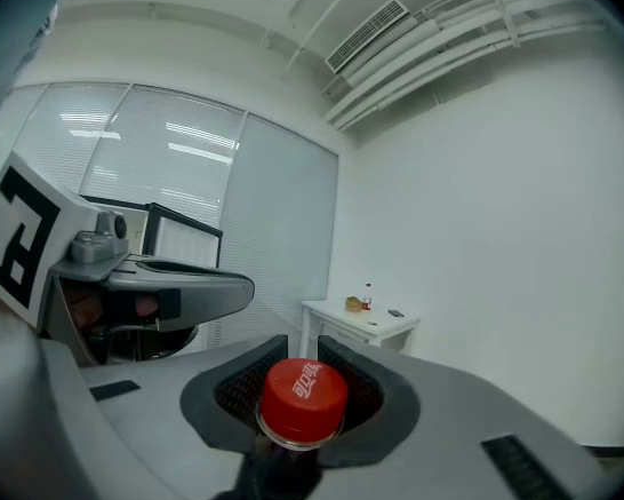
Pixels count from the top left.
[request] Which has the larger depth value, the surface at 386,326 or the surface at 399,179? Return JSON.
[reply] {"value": "surface at 399,179"}
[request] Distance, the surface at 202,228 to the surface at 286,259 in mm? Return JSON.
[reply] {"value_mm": 837}
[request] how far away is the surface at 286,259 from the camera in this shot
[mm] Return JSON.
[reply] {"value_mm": 1473}
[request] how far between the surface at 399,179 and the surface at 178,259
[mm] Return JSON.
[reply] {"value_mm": 1773}
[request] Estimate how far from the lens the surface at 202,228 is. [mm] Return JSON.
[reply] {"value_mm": 705}
